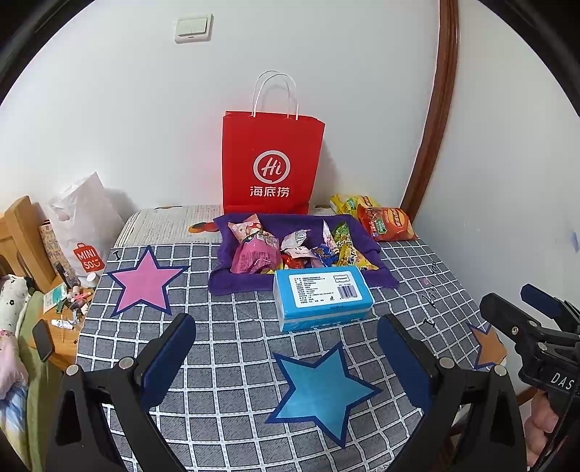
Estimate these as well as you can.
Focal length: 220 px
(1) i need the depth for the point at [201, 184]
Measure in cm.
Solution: 58.2 cm
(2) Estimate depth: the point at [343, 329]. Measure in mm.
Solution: 358 mm
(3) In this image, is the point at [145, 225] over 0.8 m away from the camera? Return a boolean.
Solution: false
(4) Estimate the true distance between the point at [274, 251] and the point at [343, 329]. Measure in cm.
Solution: 19.3 cm
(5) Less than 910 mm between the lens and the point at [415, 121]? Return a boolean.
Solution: true
